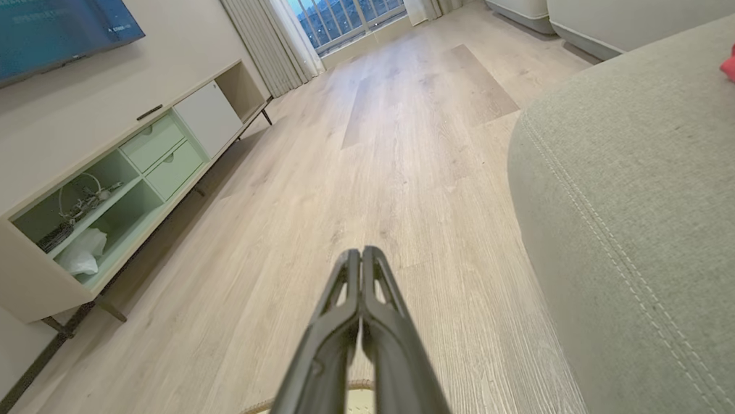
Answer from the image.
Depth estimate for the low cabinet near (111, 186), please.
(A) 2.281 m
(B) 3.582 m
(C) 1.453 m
C
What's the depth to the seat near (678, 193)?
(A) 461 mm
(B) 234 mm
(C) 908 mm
B
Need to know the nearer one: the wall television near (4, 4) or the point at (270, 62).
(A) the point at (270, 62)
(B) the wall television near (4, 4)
B
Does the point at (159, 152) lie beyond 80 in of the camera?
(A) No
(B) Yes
A
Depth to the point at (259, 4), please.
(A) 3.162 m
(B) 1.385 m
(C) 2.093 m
A
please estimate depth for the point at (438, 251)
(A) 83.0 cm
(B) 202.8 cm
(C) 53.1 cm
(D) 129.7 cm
A
